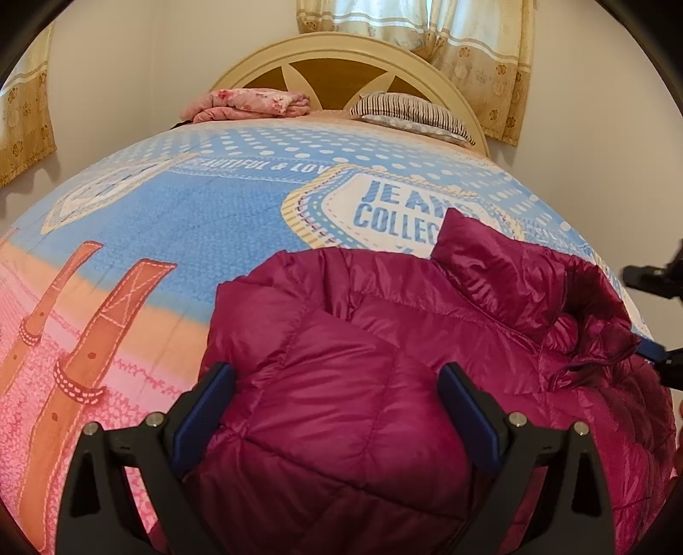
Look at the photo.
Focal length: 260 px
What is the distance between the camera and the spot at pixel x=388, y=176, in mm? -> About 390 mm
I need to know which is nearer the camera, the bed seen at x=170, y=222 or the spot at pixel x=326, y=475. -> The spot at pixel x=326, y=475
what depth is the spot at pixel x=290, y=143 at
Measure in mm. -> About 513 mm
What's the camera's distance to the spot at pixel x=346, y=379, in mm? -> About 102 mm
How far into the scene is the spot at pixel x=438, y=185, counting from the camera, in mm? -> About 405 mm
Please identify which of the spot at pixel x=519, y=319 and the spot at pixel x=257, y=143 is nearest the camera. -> The spot at pixel x=519, y=319
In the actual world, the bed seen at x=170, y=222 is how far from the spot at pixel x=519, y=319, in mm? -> About 327 mm
